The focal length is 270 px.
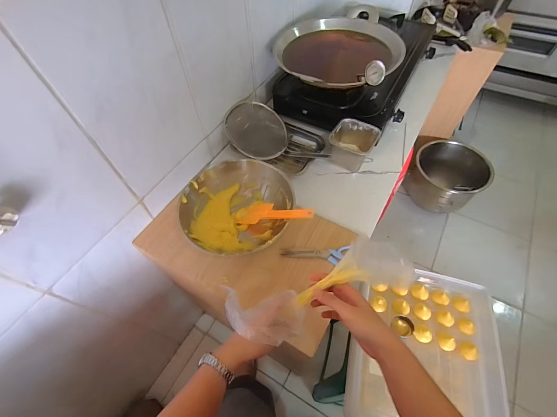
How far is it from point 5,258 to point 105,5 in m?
0.429

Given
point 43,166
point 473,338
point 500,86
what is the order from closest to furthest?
1. point 43,166
2. point 473,338
3. point 500,86

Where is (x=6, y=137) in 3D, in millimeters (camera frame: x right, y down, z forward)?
(-386, -100, 382)

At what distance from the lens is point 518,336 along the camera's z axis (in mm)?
1157

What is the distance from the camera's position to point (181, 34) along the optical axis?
0.550m

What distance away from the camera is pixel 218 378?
34.9 cm

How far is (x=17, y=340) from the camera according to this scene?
1.731ft

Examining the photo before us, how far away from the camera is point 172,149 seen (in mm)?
651

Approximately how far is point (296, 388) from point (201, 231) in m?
0.842

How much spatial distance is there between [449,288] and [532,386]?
2.762 ft

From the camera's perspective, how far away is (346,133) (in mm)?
792

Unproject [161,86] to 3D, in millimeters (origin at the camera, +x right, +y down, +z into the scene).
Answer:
(-238, -249, 557)

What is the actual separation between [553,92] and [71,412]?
2.853 m

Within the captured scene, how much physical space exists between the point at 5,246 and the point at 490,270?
5.666ft

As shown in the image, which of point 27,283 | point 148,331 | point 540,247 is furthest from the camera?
point 540,247

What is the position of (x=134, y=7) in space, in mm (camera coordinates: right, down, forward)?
(-237, -332, 452)

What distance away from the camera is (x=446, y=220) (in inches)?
56.55

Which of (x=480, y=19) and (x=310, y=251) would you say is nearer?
(x=310, y=251)

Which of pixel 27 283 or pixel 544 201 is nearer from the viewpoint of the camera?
pixel 27 283

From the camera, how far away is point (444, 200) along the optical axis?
1.334 m

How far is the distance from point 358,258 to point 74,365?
0.851 meters

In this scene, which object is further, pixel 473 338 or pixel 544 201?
pixel 544 201

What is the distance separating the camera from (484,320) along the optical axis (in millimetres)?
629
